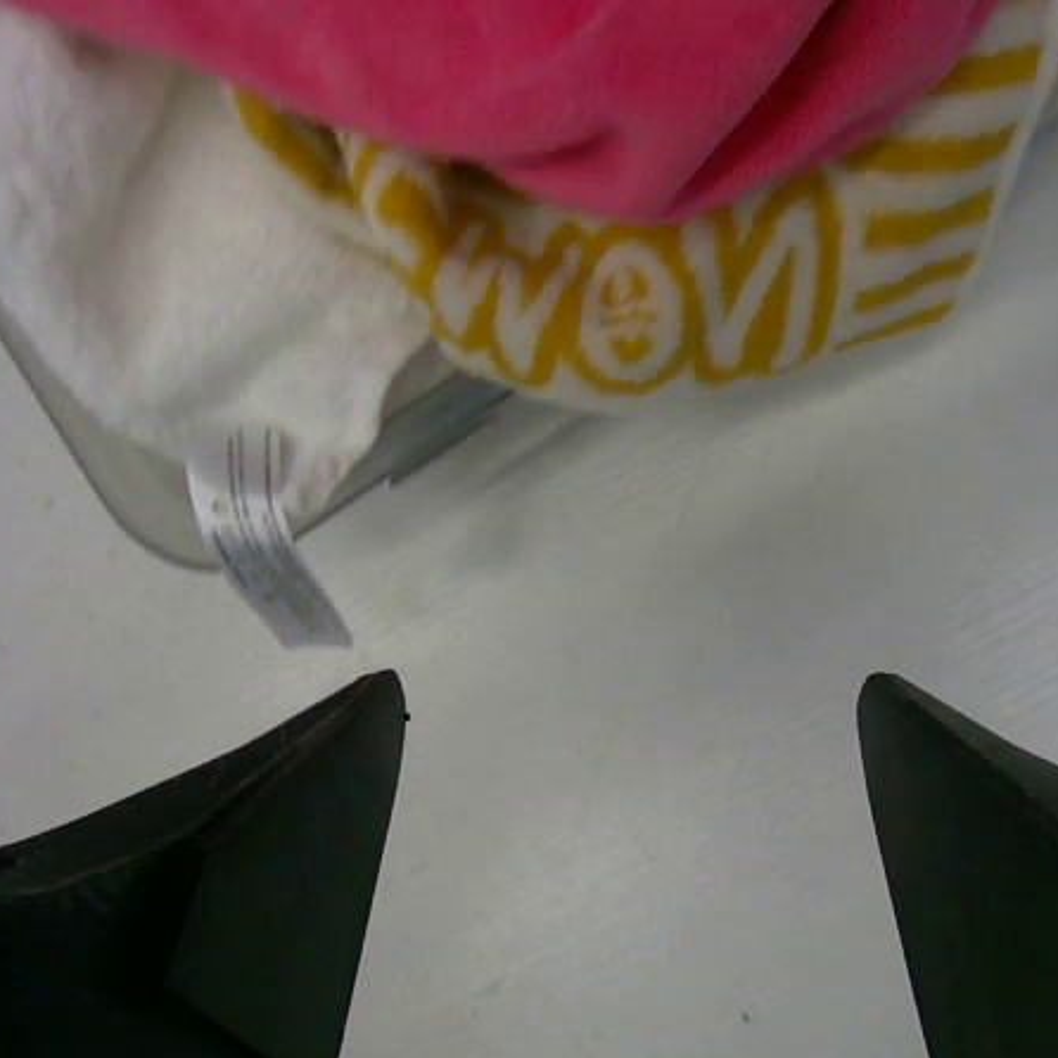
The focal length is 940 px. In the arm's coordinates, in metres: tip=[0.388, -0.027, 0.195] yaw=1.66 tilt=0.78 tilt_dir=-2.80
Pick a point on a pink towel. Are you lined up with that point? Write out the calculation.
Pink towel: pixel (615, 107)
Going straight down, the gripper lands at: (760, 568)
Offset right in the picture ≈ -0.013 m
Offset up in the picture ≈ 0.105 m
Picture right, in the arm's axes = (cos(yaw), sin(yaw)) = (cos(1.66), sin(1.66)) = (-0.089, 0.996)
Picture up, in the arm's axes = (-sin(yaw), cos(yaw)) = (-0.996, -0.089)
Move = offset right · picture right + offset up · picture up = -0.013 · (-0.089, 0.996) + 0.105 · (-0.996, -0.089) = (-0.103, -0.022) m
Goal = tip + move = (0.388, -0.027) + (-0.103, -0.022) = (0.285, -0.049) m
Length of the move = √((-0.103)² + (-0.022)²) = 0.105 m
Lined up (within 0.02 m)? 0.105 ≥ 0.02, so no
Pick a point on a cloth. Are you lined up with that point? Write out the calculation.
Cloth: pixel (188, 302)
Going straight down, the gripper lands at: (760, 568)
Offset right in the picture ≈ -0.137 m
Offset up in the picture ≈ 0.078 m
Picture right, in the arm's axes = (cos(yaw), sin(yaw)) = (cos(1.66), sin(1.66)) = (-0.089, 0.996)
Picture up, in the arm's axes = (-sin(yaw), cos(yaw)) = (-0.996, -0.089)
Move = offset right · picture right + offset up · picture up = -0.137 · (-0.089, 0.996) + 0.078 · (-0.996, -0.089) = (-0.065, -0.143) m
Goal = tip + move = (0.388, -0.027) + (-0.065, -0.143) = (0.323, -0.170) m
Length of the move = √((-0.065)² + (-0.143)²) = 0.157 m
Lined up (within 0.02 m)? 0.157 ≥ 0.02, so no
